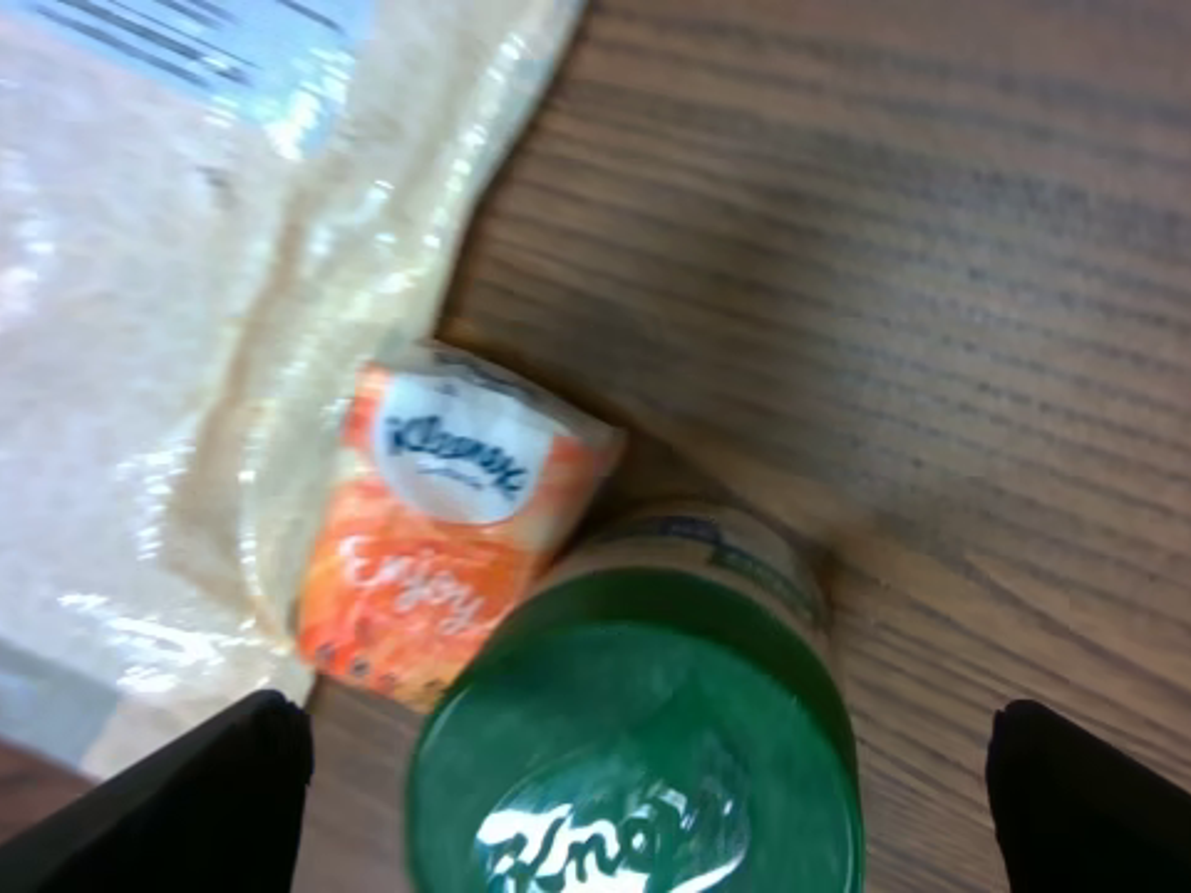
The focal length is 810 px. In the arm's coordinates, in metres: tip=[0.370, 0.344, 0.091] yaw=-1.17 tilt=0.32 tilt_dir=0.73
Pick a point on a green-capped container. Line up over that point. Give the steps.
Green-capped container: at (636, 752)
Spot straight below the gripper: (674, 694)
Offset right in the picture ~ -0.006 m
Offset up in the picture ~ -0.008 m
Picture right, in the arm's axes = (cos(yaw), sin(yaw)) = (cos(-1.17), sin(-1.17)) = (0.390, -0.921)
Picture up, in the arm's axes = (-sin(yaw), cos(yaw)) = (0.921, 0.390)
Move = offset right * picture right + offset up * picture up = -0.006 * (0.390, -0.921) + (-0.008) * (0.921, 0.390) = (-0.010, 0.002) m
Target = tip + move = (0.370, 0.344) + (-0.010, 0.002) = (0.360, 0.346) m
Distance to move = sqrt((-0.010)**2 + 0.002**2) = 0.010 m
Already lined up (within 0.02 m)? 0.010 < 0.02, so yes
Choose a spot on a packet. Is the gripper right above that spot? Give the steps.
Packet: at (477, 460)
Spot straight below the gripper: (674, 694)
Offset right in the picture ~ -0.046 m
Offset up in the picture ~ 0.023 m
Picture right, in the arm's axes = (cos(yaw), sin(yaw)) = (cos(-1.17), sin(-1.17)) = (0.390, -0.921)
Picture up, in the arm's axes = (-sin(yaw), cos(yaw)) = (0.921, 0.390)
Move = offset right * picture right + offset up * picture up = -0.046 * (0.390, -0.921) + 0.023 * (0.921, 0.390) = (0.003, 0.051) m
Target = tip + move = (0.370, 0.344) + (0.003, 0.051) = (0.373, 0.395) m
Distance to move = sqrt(0.003**2 + 0.051**2) = 0.051 m
Lined up (within 0.02 m)? 0.051 >= 0.02, so no
